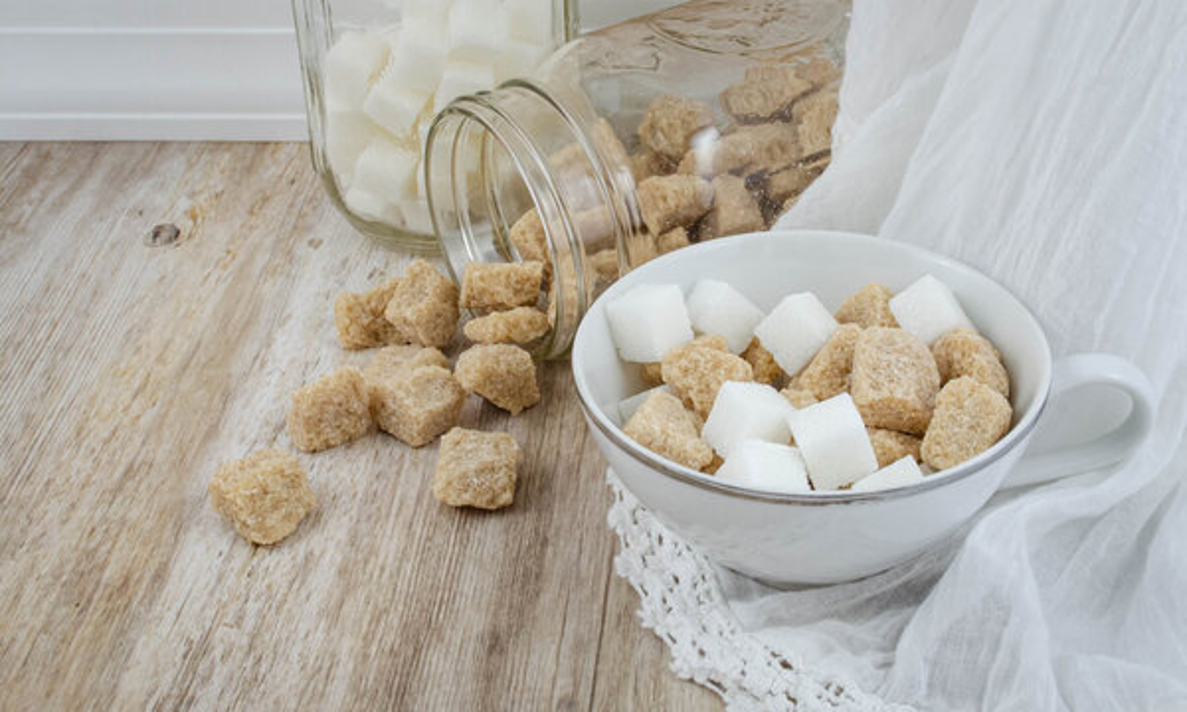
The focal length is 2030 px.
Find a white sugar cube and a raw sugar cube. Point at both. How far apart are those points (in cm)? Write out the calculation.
White sugar cube: pixel (766, 467), depth: about 39.0 cm
Raw sugar cube: pixel (893, 380), depth: about 40.9 cm
Gap in the image plane: about 3.2 cm
Depth gap = 40.9 - 39.0 = 1.9 cm
Total distance = sqrt(gap in the image plane^2 + depth gap^2) = sqrt(3.2^2 + 1.9^2) = 3.7 cm
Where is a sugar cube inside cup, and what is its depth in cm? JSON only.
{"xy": [833, 442], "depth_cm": 39.4}
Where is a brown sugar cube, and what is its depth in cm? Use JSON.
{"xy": [262, 495], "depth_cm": 45.0}
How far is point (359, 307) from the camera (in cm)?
52.1
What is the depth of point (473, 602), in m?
0.435
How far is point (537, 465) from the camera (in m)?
0.476
